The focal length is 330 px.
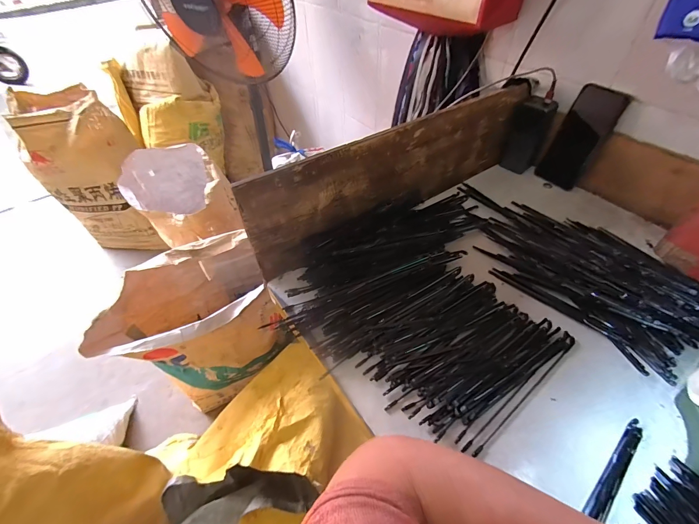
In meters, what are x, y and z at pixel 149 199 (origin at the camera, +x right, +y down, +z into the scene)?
(-0.656, -0.206, 1.076)

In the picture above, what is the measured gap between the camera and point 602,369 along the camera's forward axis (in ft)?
1.283

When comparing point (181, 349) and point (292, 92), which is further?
point (292, 92)

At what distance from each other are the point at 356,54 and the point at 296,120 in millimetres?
492

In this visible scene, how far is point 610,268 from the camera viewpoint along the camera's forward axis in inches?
17.60

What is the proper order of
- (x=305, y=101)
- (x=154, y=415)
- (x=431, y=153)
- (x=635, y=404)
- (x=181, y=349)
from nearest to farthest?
1. (x=635, y=404)
2. (x=431, y=153)
3. (x=181, y=349)
4. (x=154, y=415)
5. (x=305, y=101)

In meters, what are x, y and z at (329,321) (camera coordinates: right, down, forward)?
(-0.025, 0.076, 0.420)

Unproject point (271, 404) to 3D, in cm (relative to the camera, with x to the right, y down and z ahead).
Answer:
(-15.1, 27.4, 63.1)

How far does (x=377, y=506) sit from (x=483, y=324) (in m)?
0.277

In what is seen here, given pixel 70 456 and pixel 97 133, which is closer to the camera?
pixel 70 456

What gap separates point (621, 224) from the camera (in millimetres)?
556

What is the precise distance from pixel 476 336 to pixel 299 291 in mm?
232

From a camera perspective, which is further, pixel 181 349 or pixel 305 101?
pixel 305 101

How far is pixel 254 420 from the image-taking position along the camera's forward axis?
60.6 centimetres

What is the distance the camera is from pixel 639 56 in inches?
18.85

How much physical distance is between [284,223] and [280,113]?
1.190 m

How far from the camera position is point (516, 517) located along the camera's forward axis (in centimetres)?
21.7

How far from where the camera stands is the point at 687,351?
391mm

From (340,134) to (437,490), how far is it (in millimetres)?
1221

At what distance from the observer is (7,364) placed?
1.388m

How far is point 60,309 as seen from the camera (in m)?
1.721

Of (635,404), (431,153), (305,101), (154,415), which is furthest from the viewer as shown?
(305,101)

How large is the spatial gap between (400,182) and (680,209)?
1.451 feet
